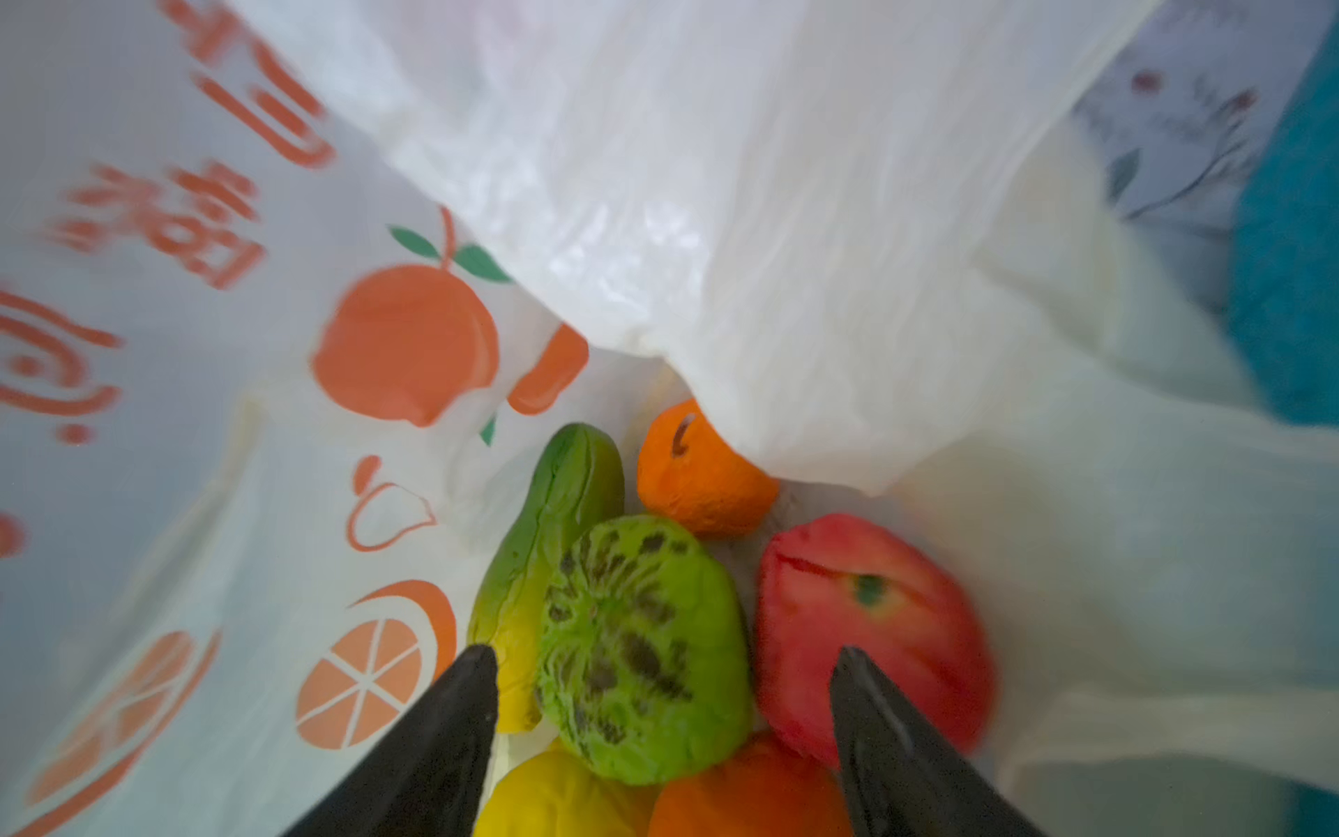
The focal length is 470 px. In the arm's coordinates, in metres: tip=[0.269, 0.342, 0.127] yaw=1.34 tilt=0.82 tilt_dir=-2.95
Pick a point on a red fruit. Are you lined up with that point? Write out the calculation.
Red fruit: pixel (848, 588)
Going straight down, the gripper lands at: (704, 646)
Gap right in the picture: about 0.035 m
Gap up in the picture: about 0.013 m
Picture right, in the arm's axes = (cos(yaw), sin(yaw)) = (cos(1.34), sin(1.34)) = (0.229, 0.973)
Picture up, in the arm's axes = (-sin(yaw), cos(yaw)) = (-0.973, 0.229)
Move = gap right * picture right + gap up * picture up = 0.035 * (0.229, 0.973) + 0.013 * (-0.973, 0.229) = (-0.005, 0.037) m
Goal = tip + move = (0.269, 0.342) + (-0.005, 0.037) = (0.264, 0.379) m
Length of the move = sqrt((-0.005)^2 + 0.037^2) = 0.037 m
Lined up (within 0.02 m)? 0.037 >= 0.02, so no
